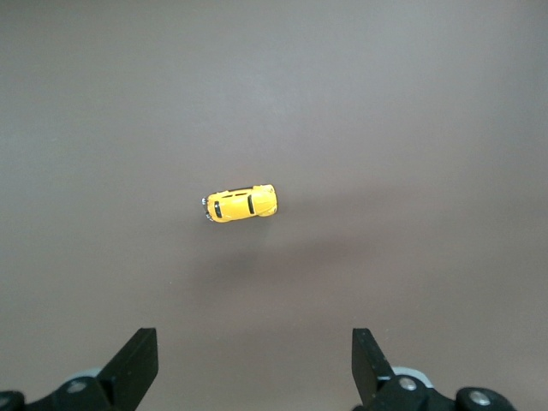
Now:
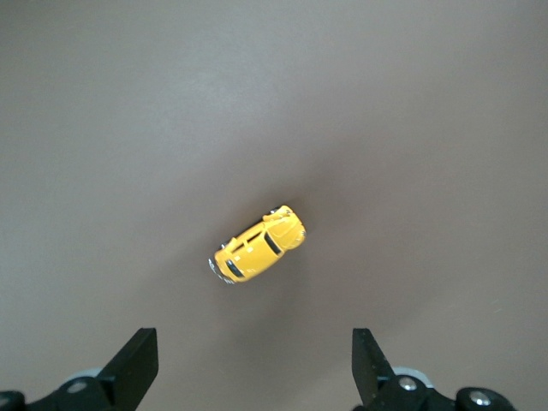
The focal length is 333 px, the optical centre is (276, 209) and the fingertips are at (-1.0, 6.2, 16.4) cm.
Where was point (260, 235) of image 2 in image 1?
[245, 195]
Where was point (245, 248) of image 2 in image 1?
[231, 199]
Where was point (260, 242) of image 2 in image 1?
[243, 200]
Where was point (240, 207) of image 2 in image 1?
[241, 172]
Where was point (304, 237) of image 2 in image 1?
[274, 212]
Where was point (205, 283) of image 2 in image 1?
[192, 214]
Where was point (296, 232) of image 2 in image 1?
[270, 206]
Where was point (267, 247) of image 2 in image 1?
[246, 205]
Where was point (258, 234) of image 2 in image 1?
[244, 193]
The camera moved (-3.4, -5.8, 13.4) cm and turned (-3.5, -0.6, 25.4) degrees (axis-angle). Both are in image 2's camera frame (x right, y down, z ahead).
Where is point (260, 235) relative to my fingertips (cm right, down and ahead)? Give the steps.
In image 1: (245, 195)
Lens distortion: small
With the camera's turn undone = (245, 195) rotated by (3.5, 0.6, -25.4) degrees = (241, 189)
Disparity in y = 189 - 235 = -46 px
Pixels from centre = 189 - 209 = -20 px
Depth = (focal length × move down - pixels from centre × move ahead) / disparity = (333 × (-5.8) - (-20) × 13.4) / (-46) = (-1931.4 - (-268)) / (-46) = -1663.4 / (-46) = 36.2 cm
Right of the camera = (x - centre x) × depth / focal length = (260 - 276) × 36.2 / 333 = -1.7 cm
Down from the camera = (y - centre y) × depth / focal length = (235 - 209) × 36.2 / 333 = 2.8 cm
From the fingertips = (right, down, depth) - fingertips = (-1.7, 2.8, 36.2) - (-1.0, 6.2, 16.4) = (-0.7, -3.4, 19.8) cm
Would closing now pinch that exact spot? no
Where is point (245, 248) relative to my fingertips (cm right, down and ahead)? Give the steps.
In image 1: (231, 199)
Lens distortion: small
With the camera's turn undone = (231, 199) rotated by (3.5, 0.6, -25.4) degrees = (230, 199)
Disparity in y = 199 - 248 = -49 px
Pixels from centre = 199 - 209 = -10 px
Depth = (focal length × move down - pixels from centre × move ahead) / disparity = (333 × (-5.8) - (-10) × 13.4) / (-49) = (-1931.4 - (-134)) / (-49) = -1797.4 / (-49) = 36.7 cm
Right of the camera = (x - centre x) × depth / focal length = (245 - 276) × 36.7 / 333 = -3.4 cm
Down from the camera = (y - centre y) × depth / focal length = (248 - 209) × 36.7 / 333 = 4.3 cm
From the fingertips = (right, down, depth) - fingertips = (-3.4, 4.3, 36.7) - (-1.0, 6.2, 16.4) = (-2.4, -1.9, 20.3) cm
Would closing now pinch that exact spot? no
